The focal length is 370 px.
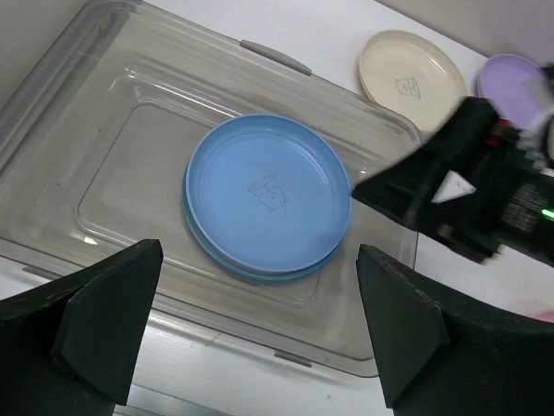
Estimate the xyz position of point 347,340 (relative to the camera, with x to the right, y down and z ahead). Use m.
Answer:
(0.082, 0.154, 0.424)

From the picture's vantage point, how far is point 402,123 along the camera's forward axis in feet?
1.458

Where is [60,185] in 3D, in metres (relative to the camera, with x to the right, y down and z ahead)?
(-0.238, -0.025, 0.396)

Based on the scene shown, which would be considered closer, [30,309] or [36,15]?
[30,309]

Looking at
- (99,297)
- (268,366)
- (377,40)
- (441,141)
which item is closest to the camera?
(99,297)

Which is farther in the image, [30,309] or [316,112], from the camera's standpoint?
[316,112]

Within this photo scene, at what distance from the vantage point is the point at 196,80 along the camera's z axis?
48.8 cm

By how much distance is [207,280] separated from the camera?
40.5 centimetres

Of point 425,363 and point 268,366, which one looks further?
point 268,366

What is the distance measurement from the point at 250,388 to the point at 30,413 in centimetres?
34.0

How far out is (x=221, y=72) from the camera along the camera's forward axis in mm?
486

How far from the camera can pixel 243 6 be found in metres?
0.566

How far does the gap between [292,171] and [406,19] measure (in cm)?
42.7

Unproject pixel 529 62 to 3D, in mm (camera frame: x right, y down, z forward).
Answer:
(471, -271, 682)

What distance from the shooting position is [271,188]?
17.44 inches

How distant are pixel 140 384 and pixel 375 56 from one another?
0.575 meters

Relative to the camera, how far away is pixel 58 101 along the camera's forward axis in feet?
1.400

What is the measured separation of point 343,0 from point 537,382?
2.312ft

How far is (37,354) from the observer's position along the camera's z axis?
0.072 m

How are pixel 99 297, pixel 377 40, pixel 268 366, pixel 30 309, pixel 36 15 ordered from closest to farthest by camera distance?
pixel 30 309, pixel 99 297, pixel 268 366, pixel 36 15, pixel 377 40

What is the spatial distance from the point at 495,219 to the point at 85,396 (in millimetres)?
261

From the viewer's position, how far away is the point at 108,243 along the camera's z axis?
0.389m
